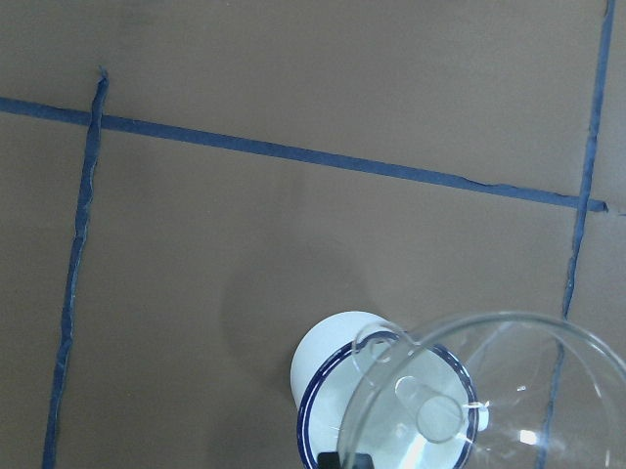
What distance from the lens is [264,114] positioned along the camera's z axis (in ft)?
1.141

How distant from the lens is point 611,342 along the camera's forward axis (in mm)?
403

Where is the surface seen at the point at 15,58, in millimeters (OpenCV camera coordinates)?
(-210, -126, 318)

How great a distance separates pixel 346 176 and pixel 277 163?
56 millimetres

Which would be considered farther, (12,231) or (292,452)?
(292,452)

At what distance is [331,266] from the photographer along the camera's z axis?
360 mm

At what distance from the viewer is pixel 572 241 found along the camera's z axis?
39.5cm

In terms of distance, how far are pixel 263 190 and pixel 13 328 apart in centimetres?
20.5

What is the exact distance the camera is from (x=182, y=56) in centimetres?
33.7

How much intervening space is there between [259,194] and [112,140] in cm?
11.3

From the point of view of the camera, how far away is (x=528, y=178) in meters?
0.386

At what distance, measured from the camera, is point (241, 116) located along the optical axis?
13.58 inches

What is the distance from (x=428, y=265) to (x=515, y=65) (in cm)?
18.3

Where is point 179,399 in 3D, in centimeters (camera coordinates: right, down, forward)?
(-10.1, 12.3, 34.4)

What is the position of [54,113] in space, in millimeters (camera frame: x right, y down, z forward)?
(-185, -88, 324)

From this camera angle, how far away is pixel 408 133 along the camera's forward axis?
1.205ft

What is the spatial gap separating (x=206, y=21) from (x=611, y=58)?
13.62 inches

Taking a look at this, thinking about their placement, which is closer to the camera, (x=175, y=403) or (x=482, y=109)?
(x=175, y=403)

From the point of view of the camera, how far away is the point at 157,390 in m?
0.341

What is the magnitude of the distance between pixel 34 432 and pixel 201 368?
0.125 m
